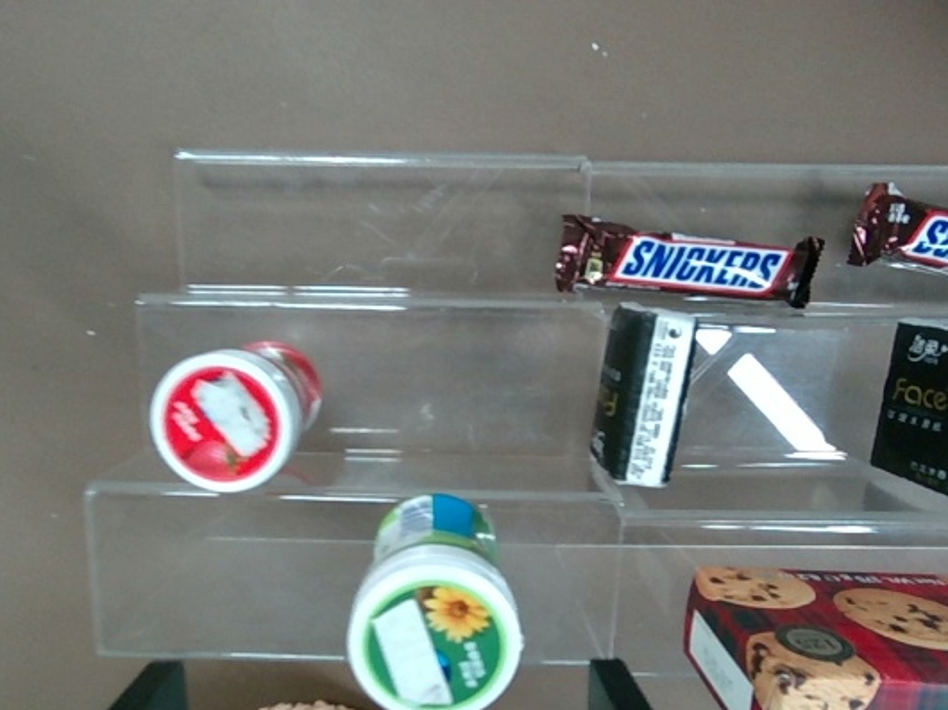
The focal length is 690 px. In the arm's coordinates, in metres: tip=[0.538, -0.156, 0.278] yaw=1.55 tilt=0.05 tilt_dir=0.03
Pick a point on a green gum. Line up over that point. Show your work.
Green gum: pixel (435, 630)
Going straight down, the gripper lands at: (403, 564)
Error right in the image: about 0.009 m
Error up in the image: about -0.019 m
Image right, in the arm's axes = (cos(yaw), sin(yaw)) = (cos(1.55), sin(1.55)) = (0.021, 1.000)
Image up, in the arm's axes = (-sin(yaw), cos(yaw)) = (-1.000, 0.021)
Move = error right * image right + error up * image up = 0.009 * (0.021, 1.000) + (-0.019) * (-1.000, 0.021) = (0.019, 0.009) m
Target = tip + move = (0.538, -0.156) + (0.019, 0.009) = (0.557, -0.147) m
Length of the move = sqrt(0.019^2 + 0.009^2) = 0.021 m
Lined up before the move (within 0.02 m)? 0.021 >= 0.02, so no
